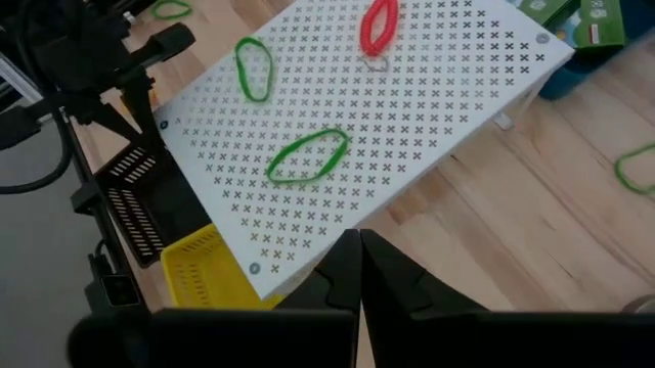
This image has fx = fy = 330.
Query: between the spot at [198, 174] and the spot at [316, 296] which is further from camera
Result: spot at [198, 174]
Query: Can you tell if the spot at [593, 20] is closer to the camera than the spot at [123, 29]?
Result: nope
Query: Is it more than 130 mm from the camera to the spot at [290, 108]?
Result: yep
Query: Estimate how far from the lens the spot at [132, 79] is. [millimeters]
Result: 297
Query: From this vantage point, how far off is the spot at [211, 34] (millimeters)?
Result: 527
